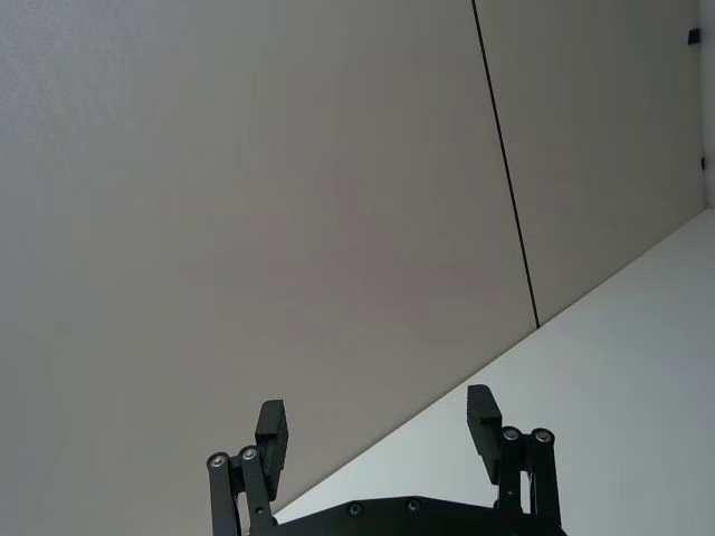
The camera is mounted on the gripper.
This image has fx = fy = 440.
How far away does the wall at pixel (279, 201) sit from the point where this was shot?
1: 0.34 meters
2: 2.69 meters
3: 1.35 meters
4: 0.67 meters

1

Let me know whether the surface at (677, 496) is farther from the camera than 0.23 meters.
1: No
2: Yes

2

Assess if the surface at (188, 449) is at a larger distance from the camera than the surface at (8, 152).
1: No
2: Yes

2

